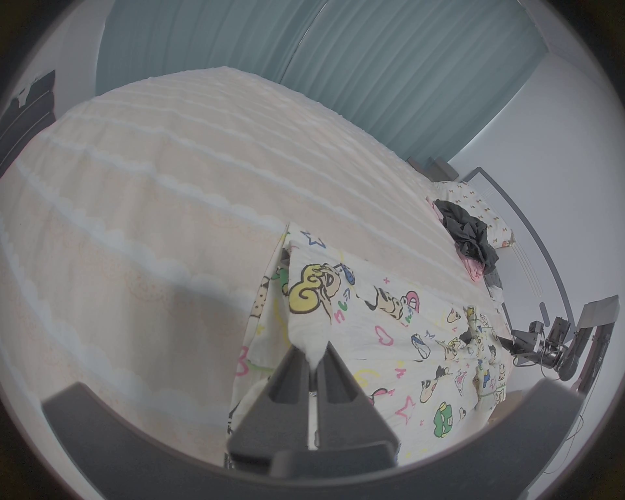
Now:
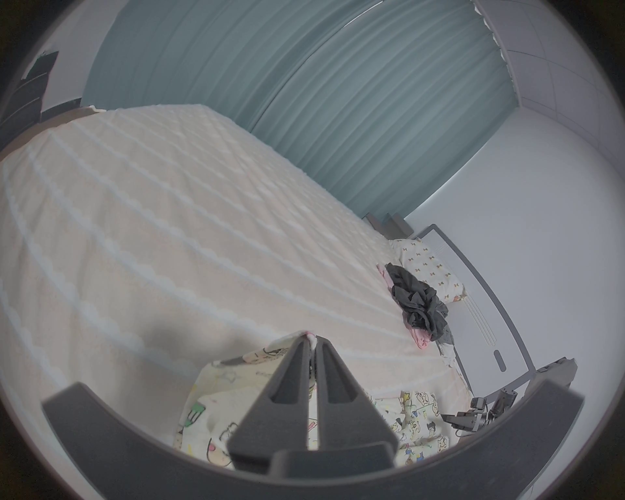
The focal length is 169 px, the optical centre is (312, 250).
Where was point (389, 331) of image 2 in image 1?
[445, 252]
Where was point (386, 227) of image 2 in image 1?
[429, 171]
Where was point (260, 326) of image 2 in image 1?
[337, 207]
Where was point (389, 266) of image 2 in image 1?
[437, 202]
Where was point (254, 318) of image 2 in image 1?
[330, 200]
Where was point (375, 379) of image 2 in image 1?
[440, 284]
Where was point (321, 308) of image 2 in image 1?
[385, 210]
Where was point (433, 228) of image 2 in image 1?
[478, 170]
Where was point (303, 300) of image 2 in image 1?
[368, 199]
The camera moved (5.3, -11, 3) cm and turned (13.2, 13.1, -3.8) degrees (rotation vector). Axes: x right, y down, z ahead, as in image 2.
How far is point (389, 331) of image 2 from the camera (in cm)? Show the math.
Same point in image 1: (445, 252)
Lens distortion: too large to triangulate
Depth ≈ 44.6 cm
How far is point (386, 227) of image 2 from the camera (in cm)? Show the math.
Same point in image 1: (429, 171)
Lens distortion: too large to triangulate
Depth ≈ 179.1 cm
